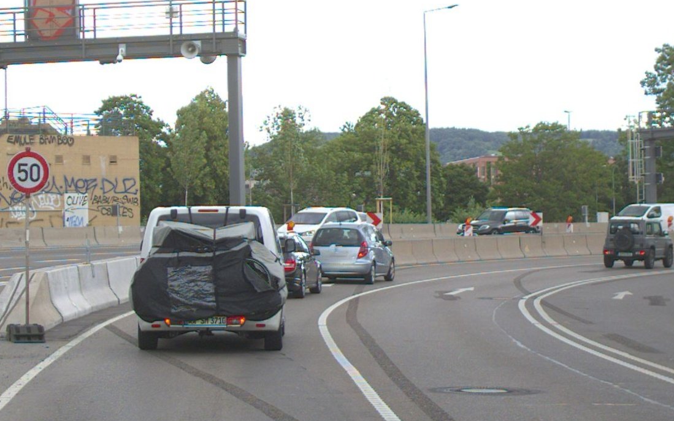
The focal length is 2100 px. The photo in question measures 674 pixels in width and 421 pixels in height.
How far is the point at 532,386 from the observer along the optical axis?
22.2 m

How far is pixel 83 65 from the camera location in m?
58.1

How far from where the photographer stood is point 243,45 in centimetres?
5661

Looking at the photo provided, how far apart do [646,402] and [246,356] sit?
292 inches

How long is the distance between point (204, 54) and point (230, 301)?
3201cm

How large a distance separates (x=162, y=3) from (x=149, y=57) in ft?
4.87

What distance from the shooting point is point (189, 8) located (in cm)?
5768

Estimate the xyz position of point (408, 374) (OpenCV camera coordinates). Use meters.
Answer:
(0.81, 1.85, 23.84)

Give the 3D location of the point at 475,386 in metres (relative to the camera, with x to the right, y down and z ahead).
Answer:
(1.46, 1.84, 22.18)

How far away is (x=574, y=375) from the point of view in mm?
24244

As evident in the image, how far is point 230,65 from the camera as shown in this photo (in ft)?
191

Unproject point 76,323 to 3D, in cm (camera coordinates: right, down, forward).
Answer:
(-415, 180, 3344)

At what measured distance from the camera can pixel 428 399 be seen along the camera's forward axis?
20.1m

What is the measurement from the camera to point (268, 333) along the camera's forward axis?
2564 centimetres

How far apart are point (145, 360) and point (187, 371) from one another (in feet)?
4.82

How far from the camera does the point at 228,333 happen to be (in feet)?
81.1
